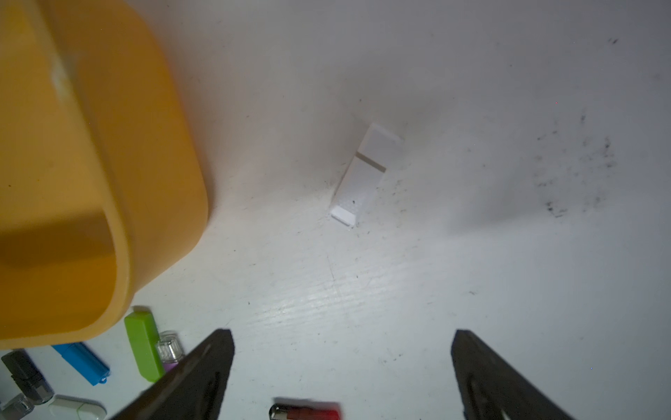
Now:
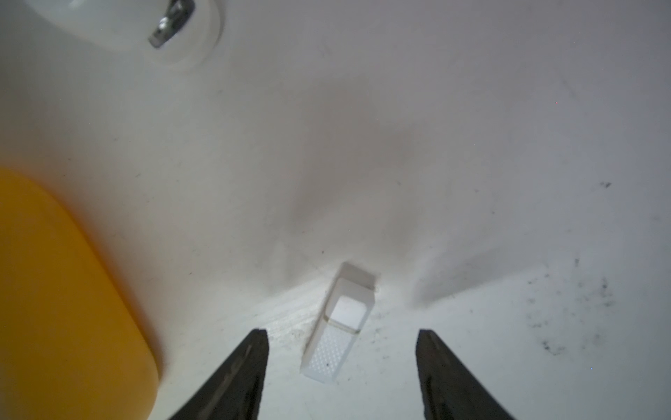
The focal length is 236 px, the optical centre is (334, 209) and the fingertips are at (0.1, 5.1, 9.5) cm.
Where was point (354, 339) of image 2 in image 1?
[379, 177]
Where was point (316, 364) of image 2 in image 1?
[344, 202]
